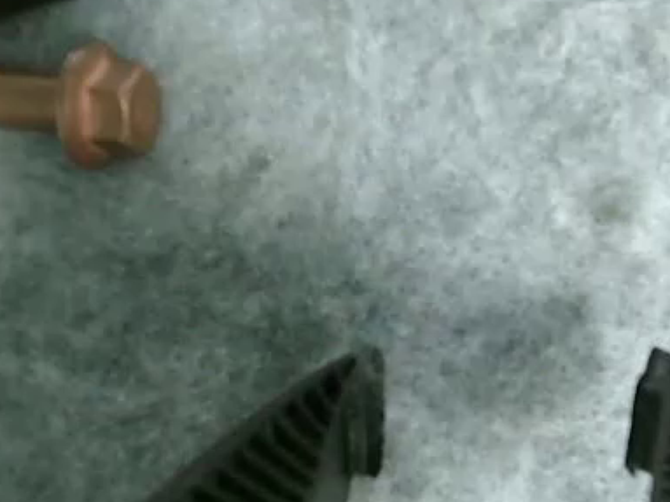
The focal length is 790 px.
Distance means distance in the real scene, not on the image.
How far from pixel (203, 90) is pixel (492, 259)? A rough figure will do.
2 in
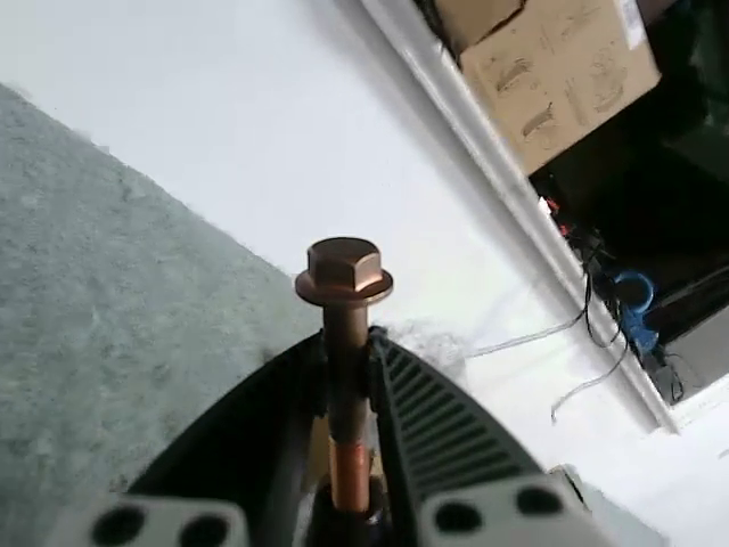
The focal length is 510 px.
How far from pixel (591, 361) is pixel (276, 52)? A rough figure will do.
32 in
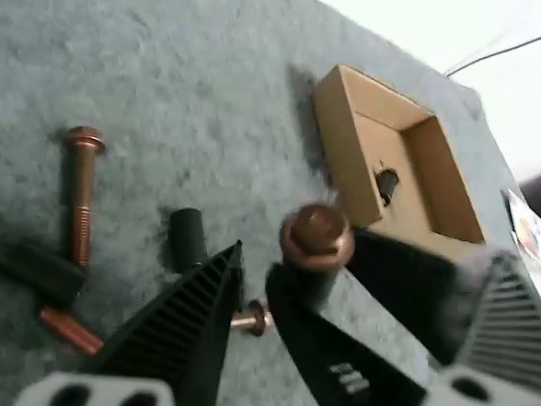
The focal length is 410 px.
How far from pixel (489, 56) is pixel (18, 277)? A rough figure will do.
30 in
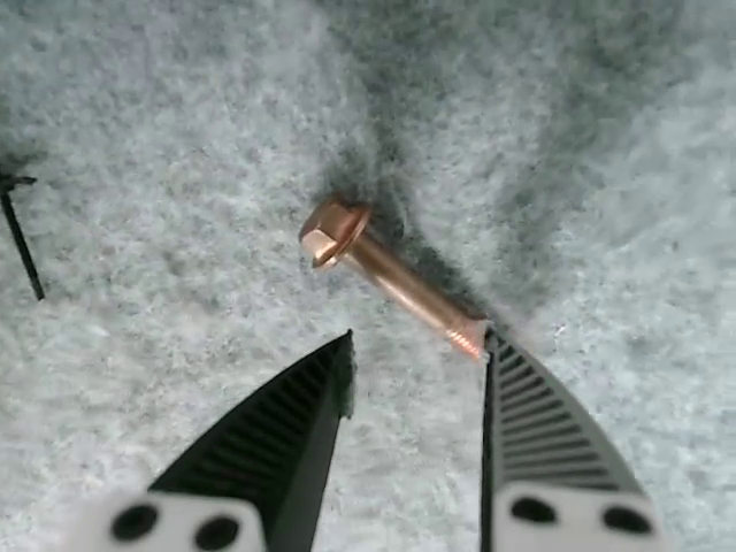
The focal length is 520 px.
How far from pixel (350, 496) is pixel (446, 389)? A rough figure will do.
2 in
